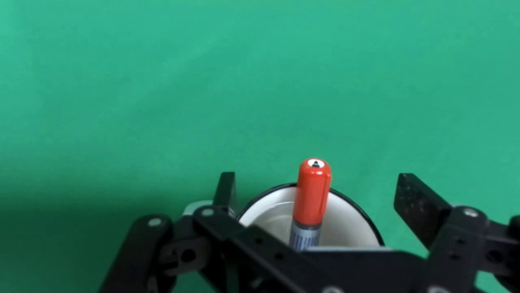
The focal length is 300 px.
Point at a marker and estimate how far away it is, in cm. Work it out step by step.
Pixel: (315, 176)
Edge pixels: (294, 202), (325, 208)
Size in the image = √((325 - 294)² + (208 - 202)²) = 32 px
Physical size ≈ 1.7 cm
Distance = focal length · physical size / size in the image = 300 · 1.7 / 32 = 15.9 cm
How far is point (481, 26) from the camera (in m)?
0.351
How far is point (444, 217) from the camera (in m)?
0.120
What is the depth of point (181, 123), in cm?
27.7
